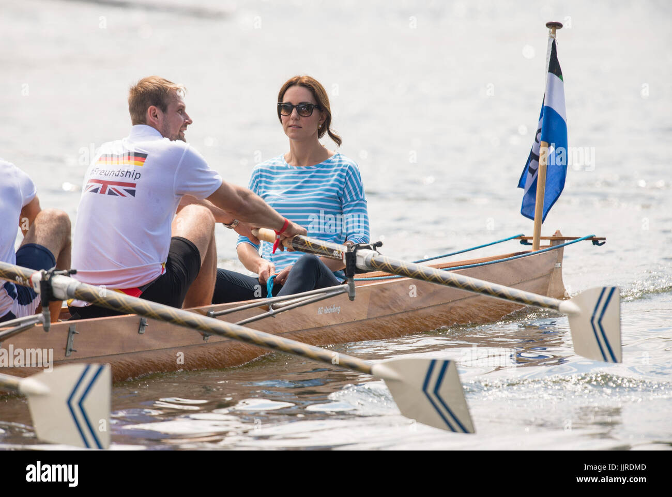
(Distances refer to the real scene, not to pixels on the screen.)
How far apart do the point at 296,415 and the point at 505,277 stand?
4594 millimetres

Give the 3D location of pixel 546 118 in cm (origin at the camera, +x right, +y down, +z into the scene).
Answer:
(150, -93, 1121)

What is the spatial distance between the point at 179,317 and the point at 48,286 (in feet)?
1.87

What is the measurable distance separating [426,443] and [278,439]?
617mm

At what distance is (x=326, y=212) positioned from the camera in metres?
9.87

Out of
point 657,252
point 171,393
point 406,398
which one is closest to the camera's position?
point 406,398

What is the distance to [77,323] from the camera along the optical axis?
7.48m

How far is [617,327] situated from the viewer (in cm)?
777

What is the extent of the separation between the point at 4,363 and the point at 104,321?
0.59m

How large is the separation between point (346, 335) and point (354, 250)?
161 centimetres

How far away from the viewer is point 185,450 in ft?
20.5

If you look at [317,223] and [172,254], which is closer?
[172,254]

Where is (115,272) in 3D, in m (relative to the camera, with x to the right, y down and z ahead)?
(-1.05, 0.11, 7.52)

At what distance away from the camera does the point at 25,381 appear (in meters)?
5.96

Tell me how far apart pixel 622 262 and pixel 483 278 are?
205 inches

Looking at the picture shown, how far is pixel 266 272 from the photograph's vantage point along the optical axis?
32.0 feet

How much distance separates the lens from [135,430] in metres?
6.77

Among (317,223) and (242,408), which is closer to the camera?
(242,408)

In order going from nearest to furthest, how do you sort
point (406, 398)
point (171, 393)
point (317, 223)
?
point (406, 398), point (171, 393), point (317, 223)

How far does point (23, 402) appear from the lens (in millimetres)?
7461

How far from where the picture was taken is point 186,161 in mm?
7594

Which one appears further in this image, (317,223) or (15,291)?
(317,223)

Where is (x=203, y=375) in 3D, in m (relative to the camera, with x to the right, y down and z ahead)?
(-0.71, 0.69, 8.48)
